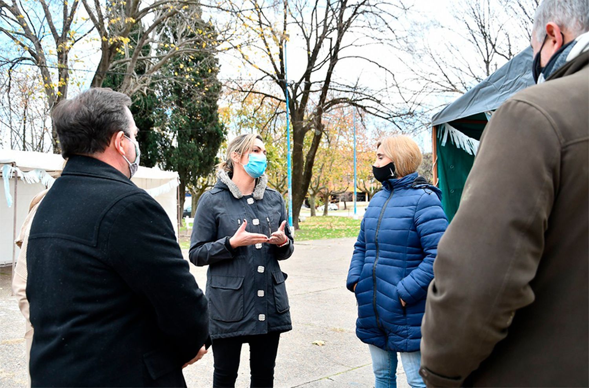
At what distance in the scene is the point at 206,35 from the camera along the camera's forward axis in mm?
16172

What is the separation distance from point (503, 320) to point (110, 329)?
3.94 feet

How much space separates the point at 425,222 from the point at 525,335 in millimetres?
1528

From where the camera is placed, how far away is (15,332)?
586 centimetres

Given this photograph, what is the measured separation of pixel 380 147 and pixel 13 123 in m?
29.9

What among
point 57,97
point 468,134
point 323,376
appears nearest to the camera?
point 323,376

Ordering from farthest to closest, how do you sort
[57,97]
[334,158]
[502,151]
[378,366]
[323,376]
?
[334,158] > [57,97] > [323,376] > [378,366] > [502,151]

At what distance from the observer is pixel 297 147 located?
23.5 metres

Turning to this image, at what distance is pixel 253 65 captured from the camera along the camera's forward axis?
15219mm

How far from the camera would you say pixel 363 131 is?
4366 centimetres

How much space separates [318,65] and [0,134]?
18.1m

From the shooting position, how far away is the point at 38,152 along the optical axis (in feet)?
32.3

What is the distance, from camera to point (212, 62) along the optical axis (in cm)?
1886

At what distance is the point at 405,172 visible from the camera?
9.76ft

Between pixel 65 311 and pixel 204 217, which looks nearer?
pixel 65 311

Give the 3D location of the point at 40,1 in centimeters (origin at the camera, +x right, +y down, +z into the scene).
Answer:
(-713, -540, 1398)

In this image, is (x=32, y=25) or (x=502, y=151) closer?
(x=502, y=151)

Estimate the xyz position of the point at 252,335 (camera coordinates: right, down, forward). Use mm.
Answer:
(-249, 843, 2967)

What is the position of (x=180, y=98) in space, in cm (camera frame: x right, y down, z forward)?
(-654, -550, 2867)

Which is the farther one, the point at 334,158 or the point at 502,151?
the point at 334,158

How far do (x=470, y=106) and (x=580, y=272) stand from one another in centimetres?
428

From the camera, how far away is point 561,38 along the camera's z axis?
1456 millimetres

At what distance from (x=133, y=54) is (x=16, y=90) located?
1225 centimetres
